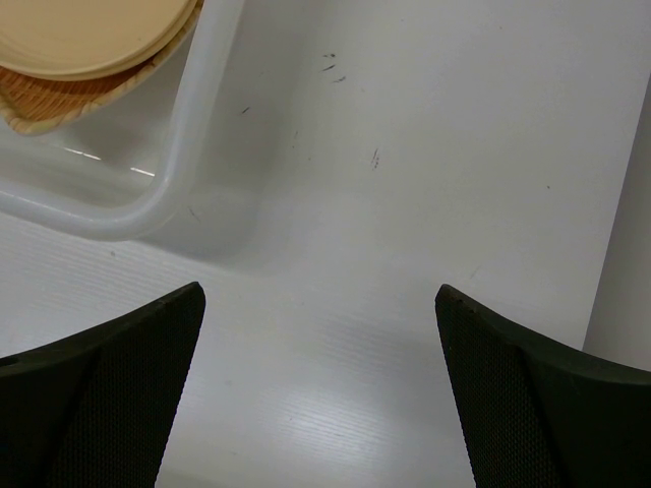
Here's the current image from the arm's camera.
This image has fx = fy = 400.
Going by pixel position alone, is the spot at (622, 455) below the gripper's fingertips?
Yes.
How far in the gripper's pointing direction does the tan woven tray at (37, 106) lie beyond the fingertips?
The tan woven tray at (37, 106) is 16.0 cm ahead.
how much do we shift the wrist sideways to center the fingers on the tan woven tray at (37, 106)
For the tan woven tray at (37, 106): 19.7 cm to the left.
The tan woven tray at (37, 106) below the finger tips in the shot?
No.
